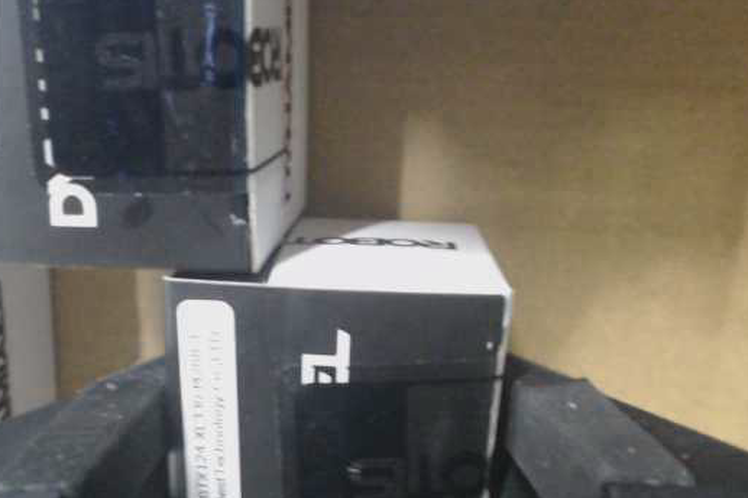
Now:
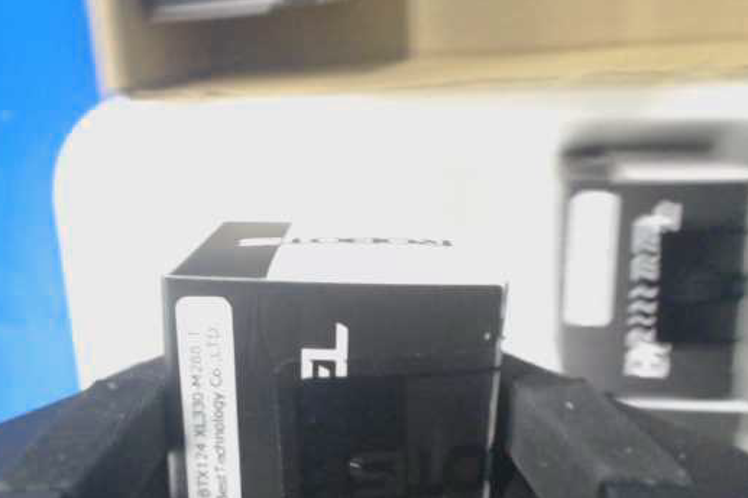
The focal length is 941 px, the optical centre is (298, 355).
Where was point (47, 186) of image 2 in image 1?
out of view
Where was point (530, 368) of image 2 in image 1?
on the gripper
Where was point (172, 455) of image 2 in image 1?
moved
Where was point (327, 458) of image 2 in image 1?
moved
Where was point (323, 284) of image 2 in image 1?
moved
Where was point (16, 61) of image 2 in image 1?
out of view
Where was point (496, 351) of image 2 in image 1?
moved
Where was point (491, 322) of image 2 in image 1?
moved
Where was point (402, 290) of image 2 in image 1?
moved
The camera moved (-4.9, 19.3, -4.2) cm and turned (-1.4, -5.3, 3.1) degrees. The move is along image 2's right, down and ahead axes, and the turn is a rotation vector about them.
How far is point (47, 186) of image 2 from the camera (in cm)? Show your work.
In image 1: out of view, so can't triangulate
Estimated depth ≈ 32.8 cm
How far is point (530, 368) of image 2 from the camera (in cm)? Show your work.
In image 1: it moves with the camera, so can't triangulate
Estimated depth ≈ 13.6 cm
